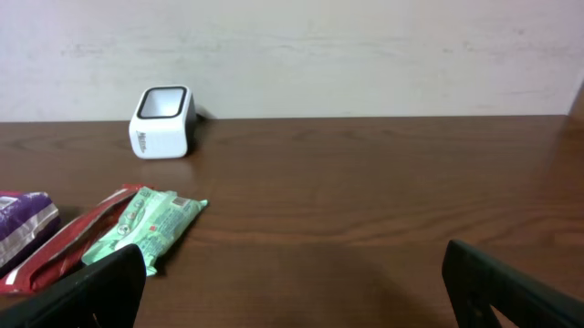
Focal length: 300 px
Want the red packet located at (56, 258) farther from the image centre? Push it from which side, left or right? right
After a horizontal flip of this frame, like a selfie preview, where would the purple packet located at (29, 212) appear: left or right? right
